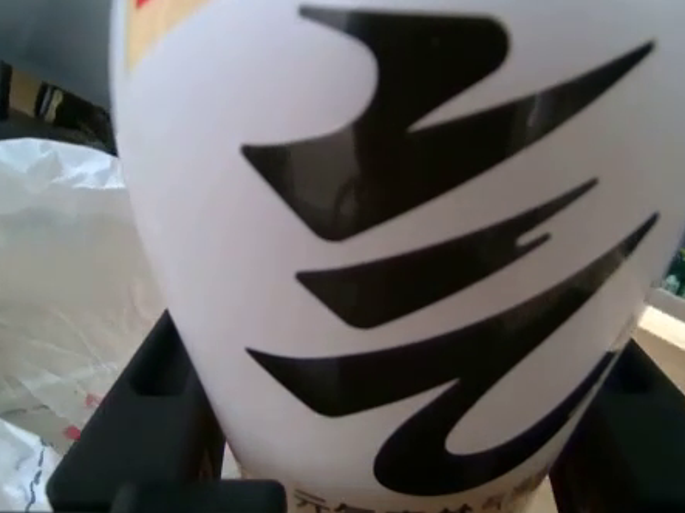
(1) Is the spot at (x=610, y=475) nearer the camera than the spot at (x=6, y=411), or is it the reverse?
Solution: That would be the spot at (x=610, y=475).
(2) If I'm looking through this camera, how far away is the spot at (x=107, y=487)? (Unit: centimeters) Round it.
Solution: 7 centimetres from the camera.
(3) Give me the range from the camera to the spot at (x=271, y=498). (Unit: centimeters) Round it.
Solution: The spot at (x=271, y=498) sits about 7 centimetres away.
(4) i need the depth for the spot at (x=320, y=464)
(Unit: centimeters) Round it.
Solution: The spot at (x=320, y=464) sits about 7 centimetres away.
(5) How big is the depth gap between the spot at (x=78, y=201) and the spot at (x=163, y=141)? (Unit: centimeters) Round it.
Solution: My estimate is 31 centimetres.
